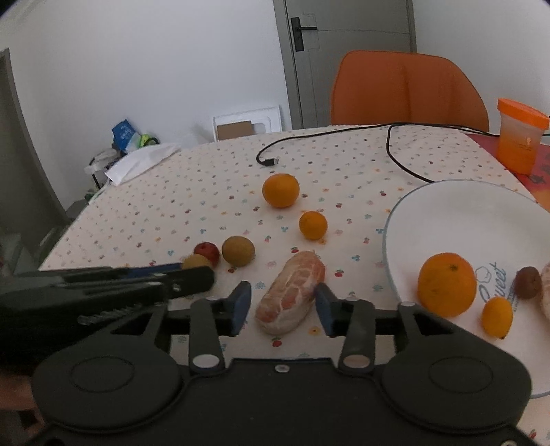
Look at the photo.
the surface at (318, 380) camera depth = 5.0 cm
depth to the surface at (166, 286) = 12.4 cm
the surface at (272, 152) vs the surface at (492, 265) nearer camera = the surface at (492, 265)
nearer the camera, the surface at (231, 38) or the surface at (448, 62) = the surface at (448, 62)
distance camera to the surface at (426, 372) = 4.7 cm
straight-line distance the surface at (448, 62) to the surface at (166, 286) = 85.2 cm
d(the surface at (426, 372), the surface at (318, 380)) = 2.6 cm
